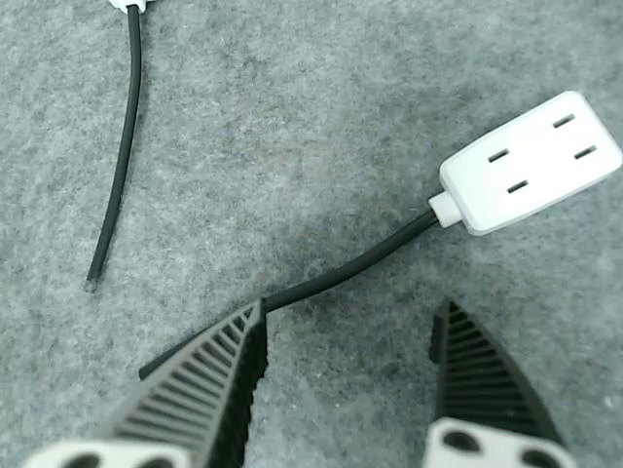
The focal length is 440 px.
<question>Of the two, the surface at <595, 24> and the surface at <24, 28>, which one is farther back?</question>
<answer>The surface at <24, 28></answer>
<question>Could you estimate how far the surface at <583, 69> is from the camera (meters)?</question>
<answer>Around 0.149 m</answer>
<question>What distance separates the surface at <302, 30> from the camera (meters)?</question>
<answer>Around 0.159 m</answer>
